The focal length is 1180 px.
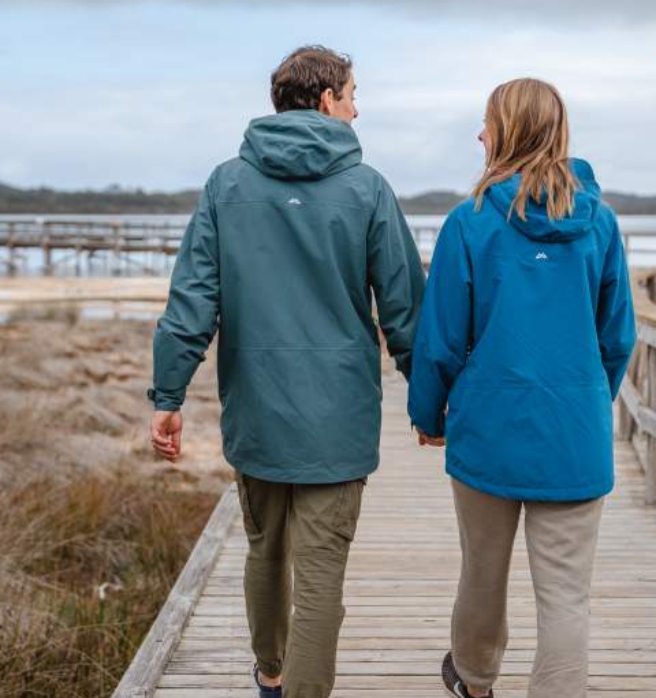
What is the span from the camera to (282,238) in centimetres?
258

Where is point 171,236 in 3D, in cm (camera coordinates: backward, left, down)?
(-4135, 548, -392)

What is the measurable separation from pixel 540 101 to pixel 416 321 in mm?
550

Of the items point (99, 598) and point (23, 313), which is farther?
point (23, 313)

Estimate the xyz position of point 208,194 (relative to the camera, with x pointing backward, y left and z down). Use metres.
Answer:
(-2.63, 0.27, -0.34)

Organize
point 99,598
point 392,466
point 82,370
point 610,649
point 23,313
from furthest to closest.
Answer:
1. point 23,313
2. point 82,370
3. point 392,466
4. point 99,598
5. point 610,649

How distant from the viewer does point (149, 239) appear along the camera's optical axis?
43404 millimetres

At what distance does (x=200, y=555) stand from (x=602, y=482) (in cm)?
239

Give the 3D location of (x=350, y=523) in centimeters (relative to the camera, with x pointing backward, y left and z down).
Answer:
(-266, -5, 39)

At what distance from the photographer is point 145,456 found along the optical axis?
30.6 feet

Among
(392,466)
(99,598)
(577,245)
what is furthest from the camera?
(392,466)

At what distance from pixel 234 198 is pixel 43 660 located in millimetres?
2307

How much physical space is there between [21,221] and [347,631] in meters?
43.0

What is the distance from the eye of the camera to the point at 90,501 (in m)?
6.90

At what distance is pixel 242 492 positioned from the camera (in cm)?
276

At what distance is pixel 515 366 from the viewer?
2.44 metres

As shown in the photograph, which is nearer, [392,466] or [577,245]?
[577,245]

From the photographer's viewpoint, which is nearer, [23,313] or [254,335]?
[254,335]

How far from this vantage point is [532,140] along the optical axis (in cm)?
245

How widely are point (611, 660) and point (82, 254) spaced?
160 feet

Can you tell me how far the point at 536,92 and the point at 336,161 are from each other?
45 centimetres

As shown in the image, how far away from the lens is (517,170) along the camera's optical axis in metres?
2.46

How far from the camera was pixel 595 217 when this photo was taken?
8.04 ft
